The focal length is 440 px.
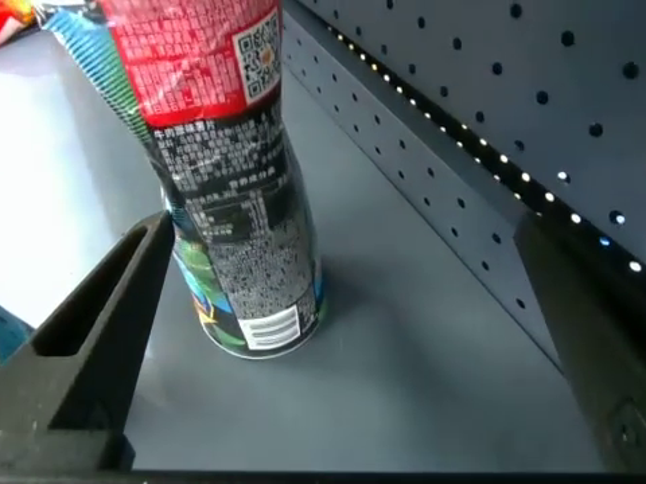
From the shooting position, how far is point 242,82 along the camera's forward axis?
112 millimetres

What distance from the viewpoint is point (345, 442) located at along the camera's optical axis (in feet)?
0.655

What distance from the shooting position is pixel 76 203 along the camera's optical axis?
0.293 m

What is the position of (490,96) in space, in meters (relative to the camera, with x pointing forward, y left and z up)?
(0.202, -0.076, 0.066)

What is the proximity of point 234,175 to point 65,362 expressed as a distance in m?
0.072

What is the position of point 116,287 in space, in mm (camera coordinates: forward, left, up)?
(97, 47, -10)

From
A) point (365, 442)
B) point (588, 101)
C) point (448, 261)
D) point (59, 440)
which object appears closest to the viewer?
point (59, 440)

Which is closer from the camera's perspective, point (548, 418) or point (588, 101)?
point (588, 101)

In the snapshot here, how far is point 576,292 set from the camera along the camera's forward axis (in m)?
0.093

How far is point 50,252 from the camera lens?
27.1 cm

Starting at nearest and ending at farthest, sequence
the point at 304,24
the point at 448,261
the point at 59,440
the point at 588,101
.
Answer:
1. the point at 59,440
2. the point at 588,101
3. the point at 448,261
4. the point at 304,24

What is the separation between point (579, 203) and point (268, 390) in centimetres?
16.2

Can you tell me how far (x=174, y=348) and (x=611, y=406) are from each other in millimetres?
199

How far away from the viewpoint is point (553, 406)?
0.203 meters

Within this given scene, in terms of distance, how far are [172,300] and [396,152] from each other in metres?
0.154

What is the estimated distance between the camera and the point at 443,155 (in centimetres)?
22.3

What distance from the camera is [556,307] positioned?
0.101m

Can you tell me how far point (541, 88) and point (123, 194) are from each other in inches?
10.04

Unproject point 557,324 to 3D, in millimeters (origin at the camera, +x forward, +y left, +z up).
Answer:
(101, -53, -19)

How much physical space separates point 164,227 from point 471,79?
161 millimetres

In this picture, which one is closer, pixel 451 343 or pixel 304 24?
pixel 451 343

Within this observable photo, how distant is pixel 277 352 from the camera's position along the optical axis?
20.9cm
